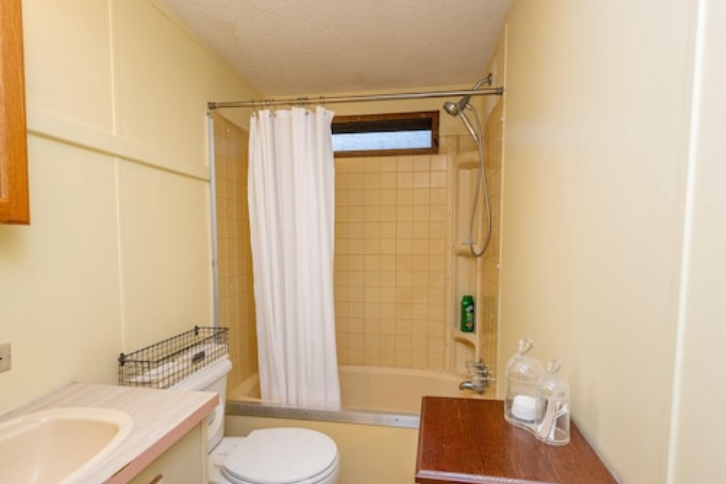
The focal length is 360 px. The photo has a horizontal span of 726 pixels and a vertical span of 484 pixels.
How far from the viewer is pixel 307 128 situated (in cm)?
196

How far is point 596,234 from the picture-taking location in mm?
787

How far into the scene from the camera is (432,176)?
2689mm

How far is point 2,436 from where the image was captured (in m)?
0.86

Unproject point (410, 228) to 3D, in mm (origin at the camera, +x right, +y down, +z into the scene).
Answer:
(364, -95, 2734)

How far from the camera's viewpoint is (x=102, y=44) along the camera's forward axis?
137 cm

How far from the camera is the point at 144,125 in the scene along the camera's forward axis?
1.55 m

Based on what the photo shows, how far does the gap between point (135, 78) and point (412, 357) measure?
2.32 meters

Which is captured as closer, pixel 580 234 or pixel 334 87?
pixel 580 234

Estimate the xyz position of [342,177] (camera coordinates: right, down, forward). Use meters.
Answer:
(-0.15, -0.49, 2.84)

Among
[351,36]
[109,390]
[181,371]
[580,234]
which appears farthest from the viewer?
[351,36]

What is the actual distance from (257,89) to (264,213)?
1.07 m

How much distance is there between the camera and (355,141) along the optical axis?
9.03 feet

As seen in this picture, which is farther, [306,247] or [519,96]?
[306,247]

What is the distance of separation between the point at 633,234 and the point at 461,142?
2.09 m

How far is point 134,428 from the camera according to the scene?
0.88 meters

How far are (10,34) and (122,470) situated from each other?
112 cm

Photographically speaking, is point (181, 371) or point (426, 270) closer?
point (181, 371)

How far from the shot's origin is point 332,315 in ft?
6.37

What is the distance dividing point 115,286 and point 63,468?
656mm

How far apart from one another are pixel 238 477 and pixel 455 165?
222cm

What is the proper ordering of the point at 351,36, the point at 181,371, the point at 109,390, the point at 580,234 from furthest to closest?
1. the point at 351,36
2. the point at 181,371
3. the point at 109,390
4. the point at 580,234

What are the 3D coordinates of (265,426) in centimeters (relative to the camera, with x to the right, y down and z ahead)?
(-51, 97, 186)
